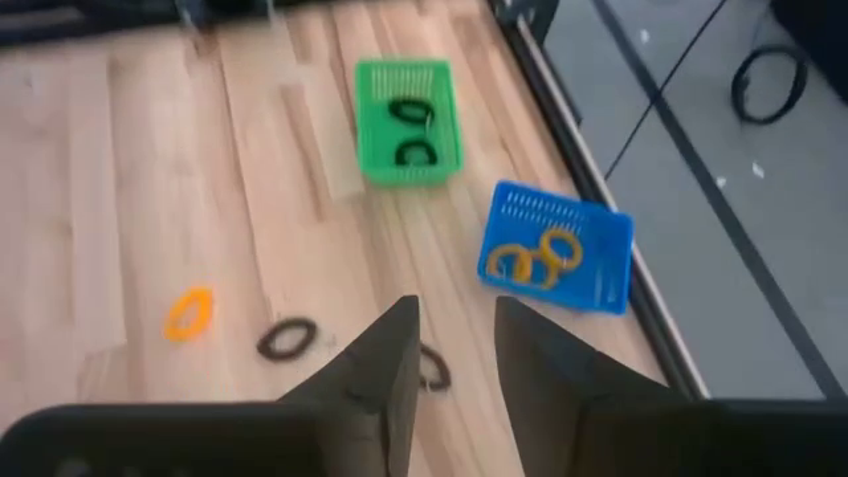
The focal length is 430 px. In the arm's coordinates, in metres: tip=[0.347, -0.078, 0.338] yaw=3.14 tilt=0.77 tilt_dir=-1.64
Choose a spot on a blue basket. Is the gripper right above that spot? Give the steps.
Blue basket: pixel (528, 211)
Spot straight below the gripper: (406, 399)
Error right in the image ~ 0.136 m
Error up in the image ~ 0.202 m
Image right, in the arm's axes = (cos(yaw), sin(yaw)) = (cos(3.14), sin(3.14)) = (-1.000, 0.002)
Image up, in the arm's axes = (-sin(yaw), cos(yaw)) = (-0.002, -1.000)
Move = error right * image right + error up * image up = 0.136 * (-1.000, 0.002) + 0.202 * (-0.002, -1.000) = (-0.136, -0.202) m
Goal = tip + move = (0.347, -0.078) + (-0.136, -0.202) = (0.211, -0.280) m
Length of the move = sqrt((-0.136)**2 + (-0.202)**2) = 0.244 m
Lined up (within 0.02 m)? 0.244 >= 0.02, so no
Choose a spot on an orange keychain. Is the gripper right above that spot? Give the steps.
Orange keychain: pixel (199, 296)
Spot straight below the gripper: (406, 399)
Error right in the image ~ -0.219 m
Error up in the image ~ 0.099 m
Image right, in the arm's axes = (cos(yaw), sin(yaw)) = (cos(3.14), sin(3.14)) = (-1.000, 0.002)
Image up, in the arm's axes = (-sin(yaw), cos(yaw)) = (-0.002, -1.000)
Move = error right * image right + error up * image up = -0.219 * (-1.000, 0.002) + 0.099 * (-0.002, -1.000) = (0.219, -0.099) m
Goal = tip + move = (0.347, -0.078) + (0.219, -0.099) = (0.566, -0.177) m
Length of the move = sqrt(0.219**2 + (-0.099)**2) = 0.240 m
Lined up (within 0.02 m)? 0.240 >= 0.02, so no
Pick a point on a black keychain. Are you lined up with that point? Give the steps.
Black keychain: pixel (274, 355)
Spot straight below the gripper: (406, 399)
Error right in the image ~ -0.133 m
Error up in the image ~ 0.039 m
Image right, in the arm's axes = (cos(yaw), sin(yaw)) = (cos(3.14), sin(3.14)) = (-1.000, 0.002)
Image up, in the arm's axes = (-sin(yaw), cos(yaw)) = (-0.002, -1.000)
Move = error right * image right + error up * image up = -0.133 * (-1.000, 0.002) + 0.039 * (-0.002, -1.000) = (0.133, -0.039) m
Goal = tip + move = (0.347, -0.078) + (0.133, -0.039) = (0.480, -0.117) m
Length of the move = sqrt(0.133**2 + (-0.039)**2) = 0.139 m
Lined up (within 0.02 m)? 0.139 >= 0.02, so no
